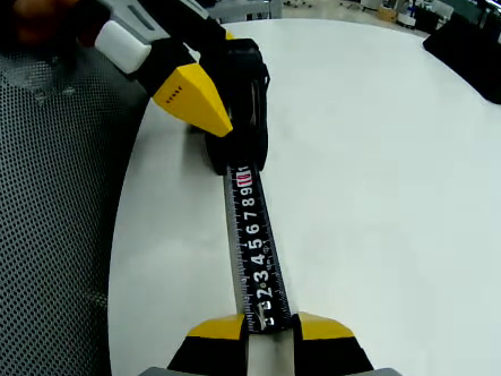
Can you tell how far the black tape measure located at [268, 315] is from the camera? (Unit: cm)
11.3 cm.
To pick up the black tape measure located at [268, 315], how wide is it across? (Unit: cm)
Something like 2.4 cm.
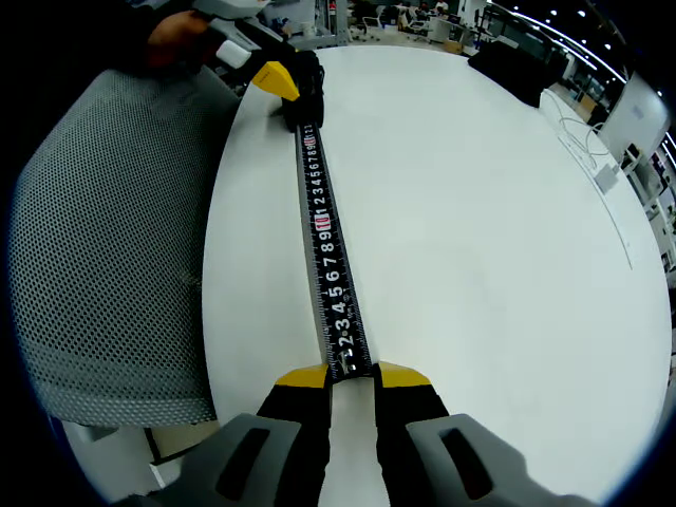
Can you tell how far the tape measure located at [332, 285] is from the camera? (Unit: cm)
13.8 cm.
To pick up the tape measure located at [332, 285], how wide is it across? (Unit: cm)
Something like 2.6 cm.
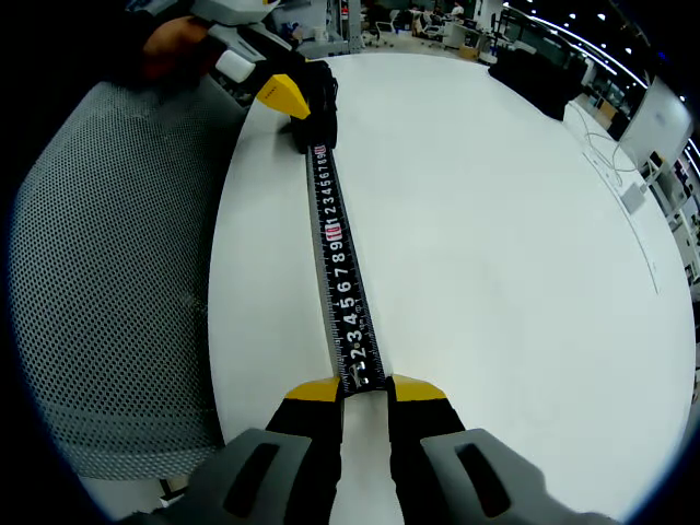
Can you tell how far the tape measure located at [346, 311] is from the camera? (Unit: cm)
13.4 cm.
